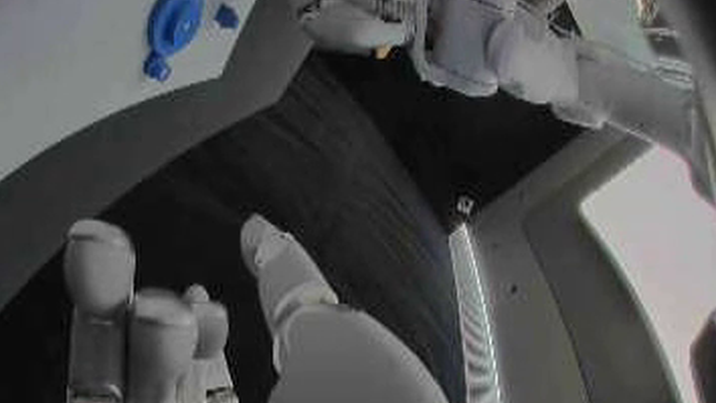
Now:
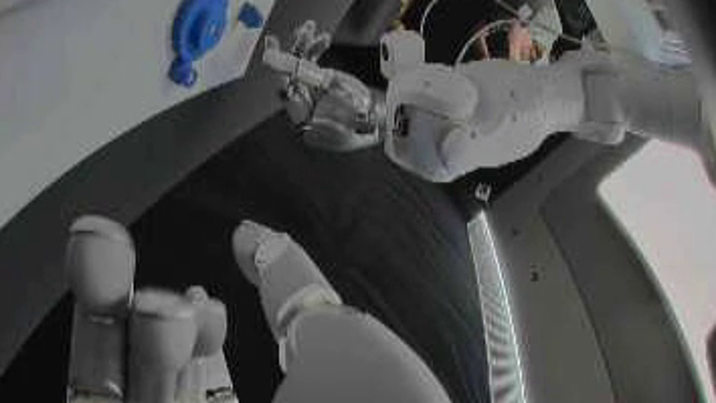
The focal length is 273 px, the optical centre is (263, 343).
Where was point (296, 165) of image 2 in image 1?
[279, 166]
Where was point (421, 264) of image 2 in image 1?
[400, 271]
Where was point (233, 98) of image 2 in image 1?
[209, 96]
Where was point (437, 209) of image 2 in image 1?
[419, 219]
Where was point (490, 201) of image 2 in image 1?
[472, 215]
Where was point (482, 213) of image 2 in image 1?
[463, 226]
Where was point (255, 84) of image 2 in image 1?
[232, 84]
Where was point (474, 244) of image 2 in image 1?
[454, 255]
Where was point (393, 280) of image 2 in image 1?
[371, 285]
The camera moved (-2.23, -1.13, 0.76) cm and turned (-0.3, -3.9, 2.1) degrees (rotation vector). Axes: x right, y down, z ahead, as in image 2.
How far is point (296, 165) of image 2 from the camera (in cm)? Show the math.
In image 1: (279, 166)
Lens distortion: too large to triangulate
Depth by eye ≈ 113.6 cm
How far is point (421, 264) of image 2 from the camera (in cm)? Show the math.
In image 1: (400, 271)
Lens distortion: too large to triangulate
Depth by eye ≈ 135.4 cm
